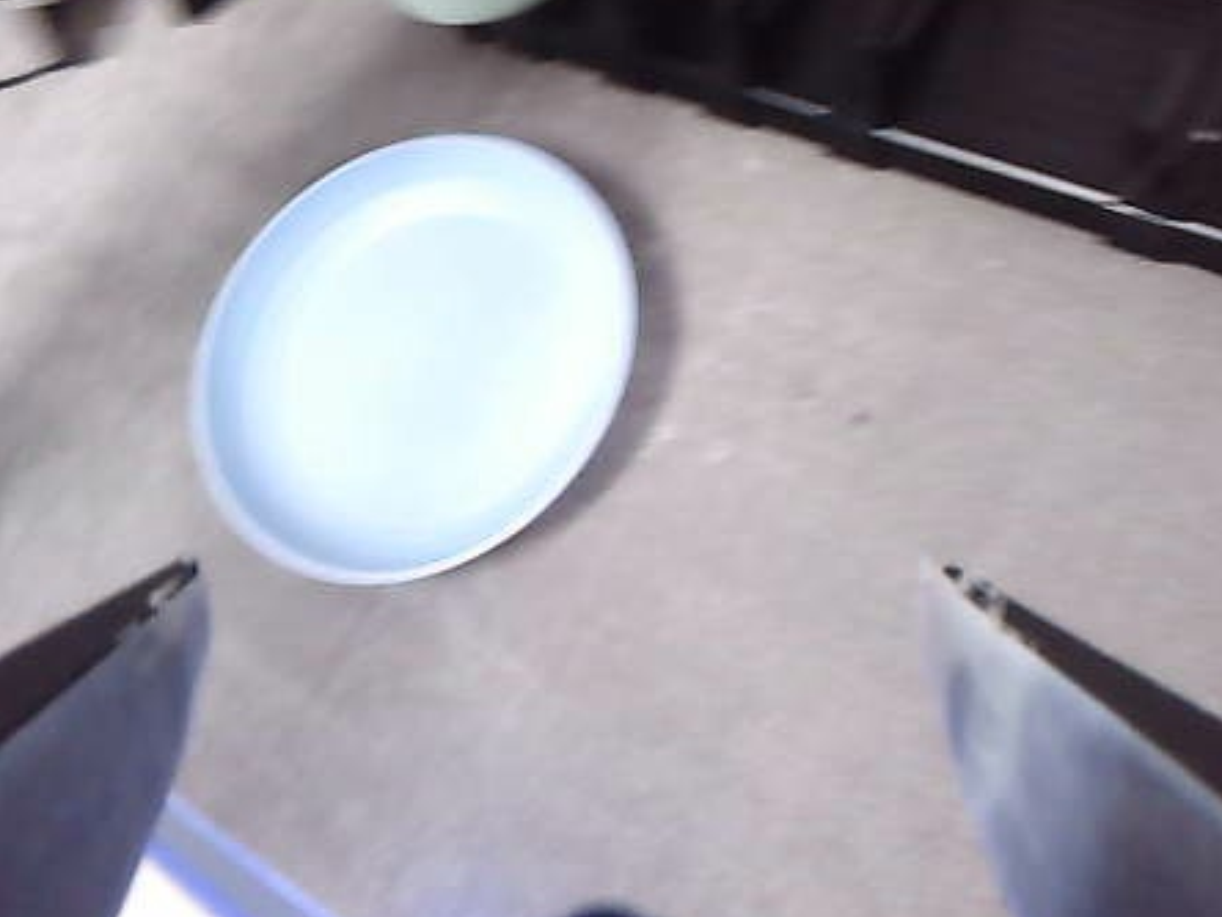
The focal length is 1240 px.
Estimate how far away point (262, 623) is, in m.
0.52
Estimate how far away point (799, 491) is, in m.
0.46
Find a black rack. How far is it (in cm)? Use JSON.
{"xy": [1217, 117], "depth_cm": 44.9}
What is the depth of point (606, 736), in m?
0.45
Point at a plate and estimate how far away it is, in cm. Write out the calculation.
Location: (416, 356)
Endpoints: (240, 532), (586, 185)
Span in the image = sqrt((586 - 240)^2 + (532 - 185)^2) = 490 px
Actual span: about 19.9 cm
Distance = focal length * actual span / span in the image = 1240 * 19.9 / 490 = 50.4 cm
